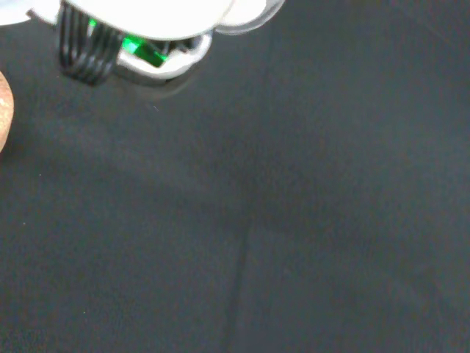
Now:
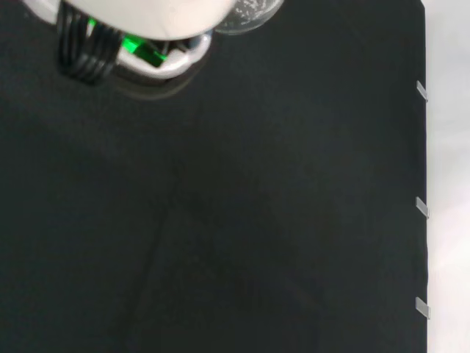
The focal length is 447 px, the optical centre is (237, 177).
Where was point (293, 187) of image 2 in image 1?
[376, 183]
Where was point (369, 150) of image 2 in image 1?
[454, 129]
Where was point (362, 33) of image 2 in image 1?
[417, 13]
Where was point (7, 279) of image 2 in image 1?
[108, 316]
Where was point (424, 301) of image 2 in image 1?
out of view
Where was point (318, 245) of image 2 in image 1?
[418, 238]
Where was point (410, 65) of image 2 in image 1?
out of view
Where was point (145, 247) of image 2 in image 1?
[232, 267]
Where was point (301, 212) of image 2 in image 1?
[390, 207]
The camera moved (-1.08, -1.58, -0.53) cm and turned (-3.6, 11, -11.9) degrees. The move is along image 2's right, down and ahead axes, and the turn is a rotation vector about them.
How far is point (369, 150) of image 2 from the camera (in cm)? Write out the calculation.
In image 1: (454, 129)
Lens distortion: small
Without the rotation = (454, 129) rotated by (3.6, -11, 11.9) degrees = (365, 139)
Shift in y = 139 - 150 = -11 px
Pixels from centre = 139 - 177 = -38 px
Depth = (focal length * move down - pixels from centre * move ahead) / shift = (447 * (-1.58) - (-38) * (-0.53)) / (-11) = (-706.26 - 20.14) / (-11) = -726.4 / (-11) = 66.0 cm
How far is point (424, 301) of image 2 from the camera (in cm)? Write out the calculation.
In image 1: out of view, so can't triangulate
Estimated depth ~ 70.3 cm
